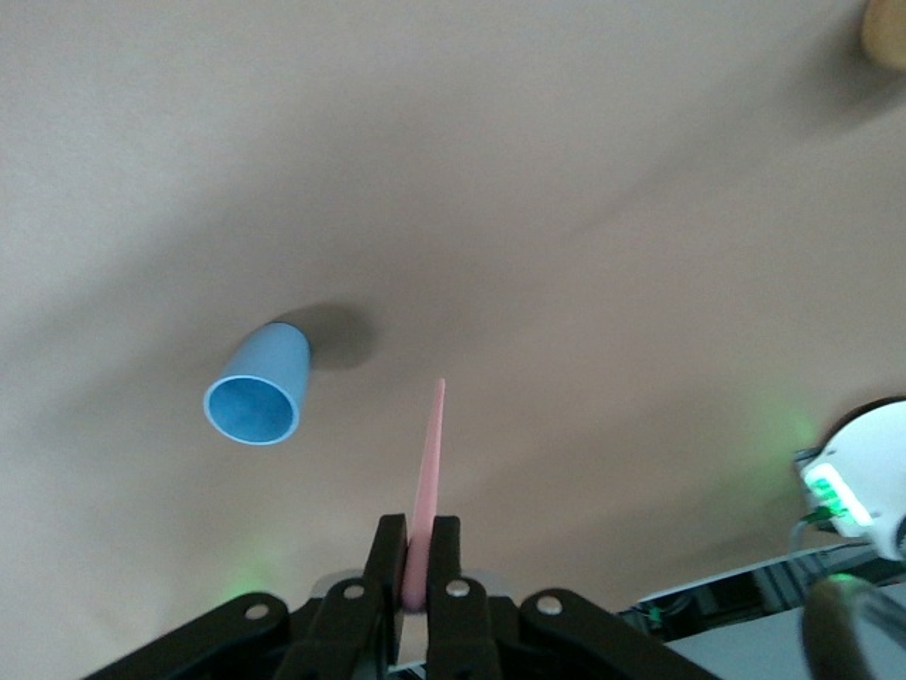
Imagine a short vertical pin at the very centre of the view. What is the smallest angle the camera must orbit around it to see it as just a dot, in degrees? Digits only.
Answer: 34
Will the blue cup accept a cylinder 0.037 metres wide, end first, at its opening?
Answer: yep
